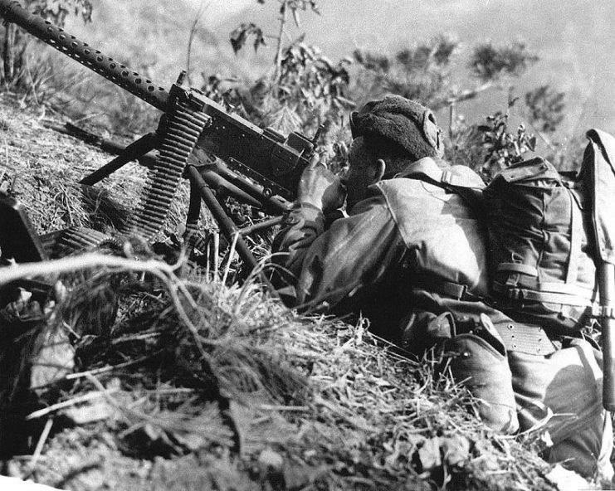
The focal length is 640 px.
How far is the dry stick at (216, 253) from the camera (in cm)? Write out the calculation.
Edges: (216, 231), (215, 280)
True size ≈ 23.5 cm
Apparent size = √((216 − 215)² + (280 − 231)²) = 49 px
Depth = focal length × true size / apparent size = 640 × 23.5 / 49 = 306.9 cm
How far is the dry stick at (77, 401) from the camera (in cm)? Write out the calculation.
Edges: (28, 415), (118, 390)
True size ≈ 30.7 cm
Apparent size = √((118 − 28)² + (415 − 390)²) = 93 px
Depth = focal length × true size / apparent size = 640 × 30.7 / 93 = 211.3 cm
